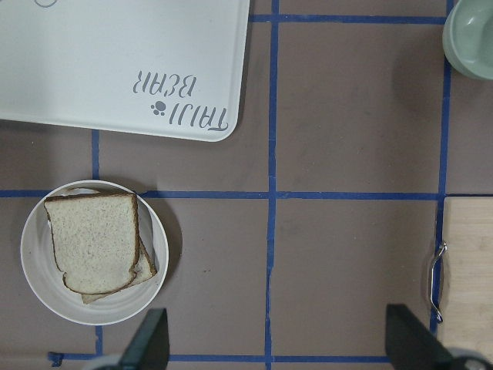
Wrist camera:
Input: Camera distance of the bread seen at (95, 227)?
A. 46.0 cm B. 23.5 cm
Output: A
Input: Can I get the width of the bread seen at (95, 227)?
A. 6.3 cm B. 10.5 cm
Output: B
